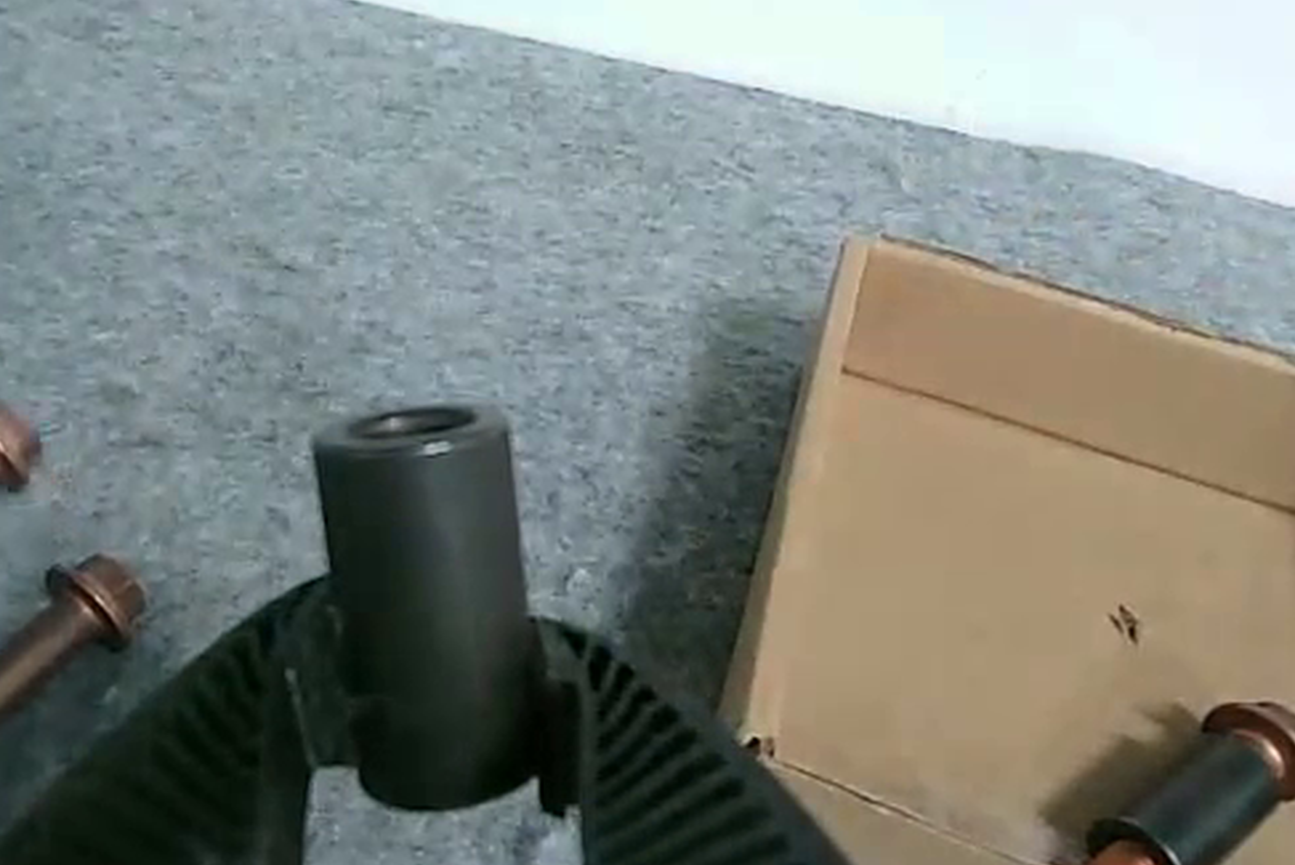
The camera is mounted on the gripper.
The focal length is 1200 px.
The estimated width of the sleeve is 0.7 inches.
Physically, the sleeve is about 1.5 inches in length.
